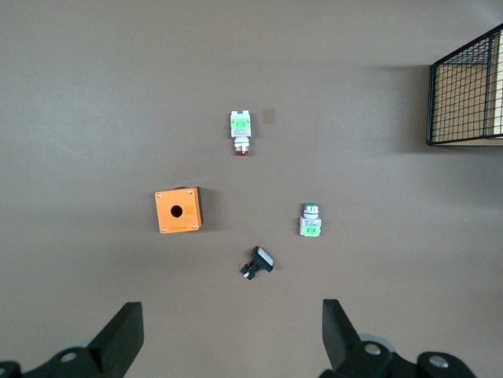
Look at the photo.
Give the fingertip-relative position of the orange box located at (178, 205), gripper frame.
Left: 12.6cm / up: 0.5cm / forward: 38.9cm
